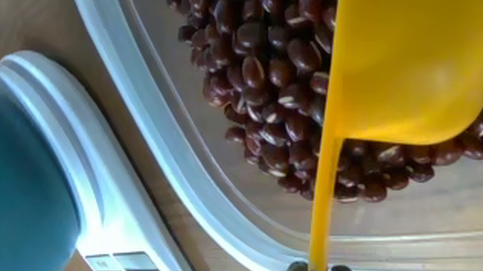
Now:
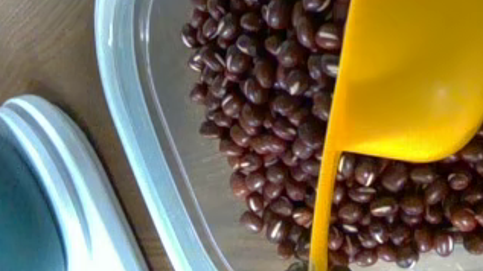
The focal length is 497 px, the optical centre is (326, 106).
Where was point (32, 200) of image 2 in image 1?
[37, 155]
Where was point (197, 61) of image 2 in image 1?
out of view
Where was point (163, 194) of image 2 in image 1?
[155, 118]
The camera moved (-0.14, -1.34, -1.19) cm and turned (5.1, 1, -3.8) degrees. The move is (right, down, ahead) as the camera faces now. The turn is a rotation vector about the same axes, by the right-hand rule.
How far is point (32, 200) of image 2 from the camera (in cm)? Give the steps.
In image 1: (37, 155)
Lens distortion: small
Corrected for the turn = (37, 155) rotated by (-5.1, -1, 3.8) degrees = (18, 181)
Shift in y = 181 - 200 = -19 px
Pixels from centre = 181 - 106 = 75 px
Depth = (focal length × move down - pixels from centre × move ahead) / shift = (497 × (-1.34) - 75 × (-1.19)) / (-19) = (-665.98 - (-89.25)) / (-19) = -576.73 / (-19) = 30.4 cm
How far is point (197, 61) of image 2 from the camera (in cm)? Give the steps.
In image 1: out of view, so can't triangulate
Estimated depth ≈ 13.6 cm
